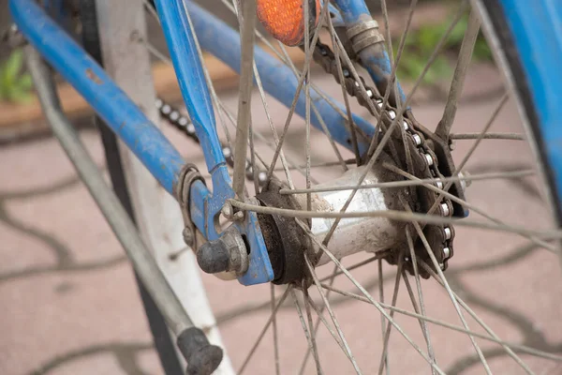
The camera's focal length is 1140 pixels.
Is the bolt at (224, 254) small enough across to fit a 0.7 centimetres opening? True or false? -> false
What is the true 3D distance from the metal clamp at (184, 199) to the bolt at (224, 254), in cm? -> Just about 5.5 centimetres.
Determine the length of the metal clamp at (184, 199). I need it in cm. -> 3.9 centimetres end to end.
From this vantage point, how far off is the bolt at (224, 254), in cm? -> Maybe 50.5 centimetres.
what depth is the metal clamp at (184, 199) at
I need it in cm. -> It's 55.0 centimetres away.
